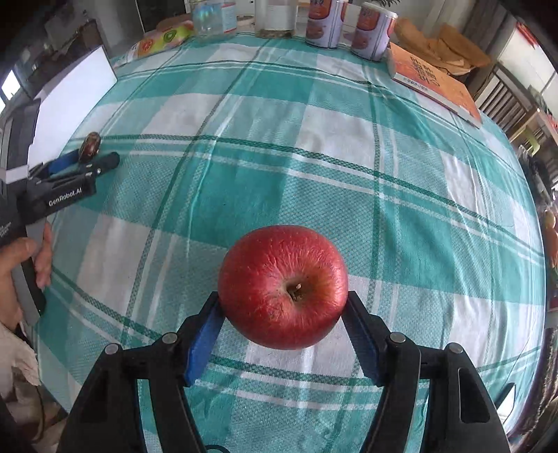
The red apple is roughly 6.2 cm across.
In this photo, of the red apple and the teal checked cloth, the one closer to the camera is the red apple.
